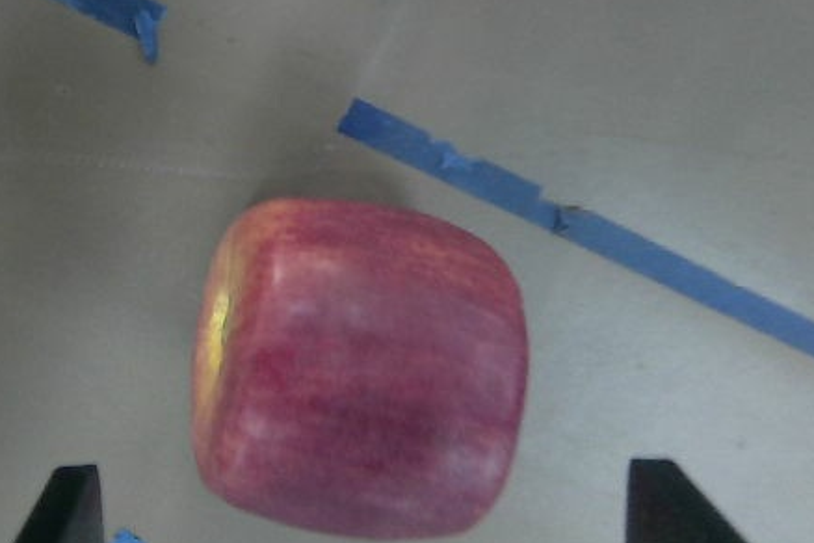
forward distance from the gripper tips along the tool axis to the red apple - 2.9 cm
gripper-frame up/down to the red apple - up: 0.5 cm
